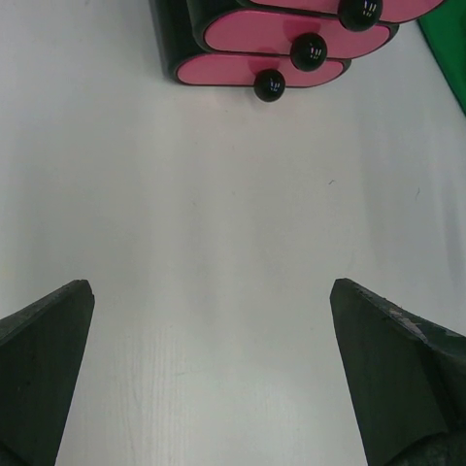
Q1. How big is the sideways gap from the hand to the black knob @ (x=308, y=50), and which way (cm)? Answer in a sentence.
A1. Measured left/right from the fingertips, the black knob @ (x=308, y=50) sits 7.6cm right.

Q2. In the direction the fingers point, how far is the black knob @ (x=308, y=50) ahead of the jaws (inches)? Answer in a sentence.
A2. The fingertips would draw level with the black knob @ (x=308, y=50) after a forward move of 9.5in.

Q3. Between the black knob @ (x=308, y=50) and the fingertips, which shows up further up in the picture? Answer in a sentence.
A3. The black knob @ (x=308, y=50) is further up in the picture.

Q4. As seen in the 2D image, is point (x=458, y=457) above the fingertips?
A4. No.

